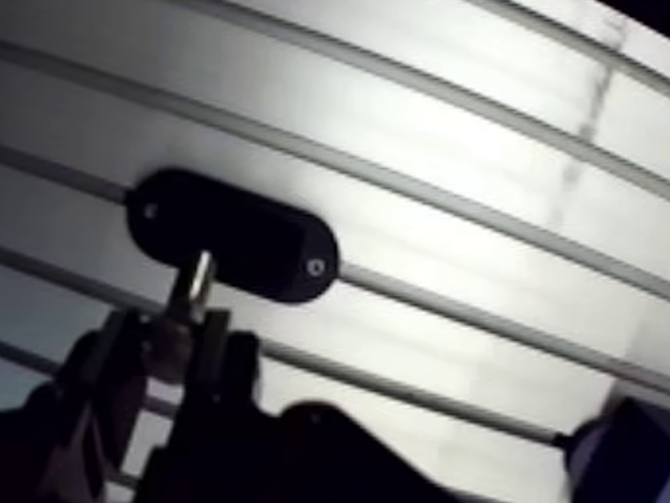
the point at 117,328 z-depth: 6.2 in
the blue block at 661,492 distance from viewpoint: 13.0 in
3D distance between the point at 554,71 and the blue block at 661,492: 8.5 in
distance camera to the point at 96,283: 14.3 in
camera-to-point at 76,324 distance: 14.3 in
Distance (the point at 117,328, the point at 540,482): 12.5 in
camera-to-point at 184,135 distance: 13.6 in
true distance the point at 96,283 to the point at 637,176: 11.3 in
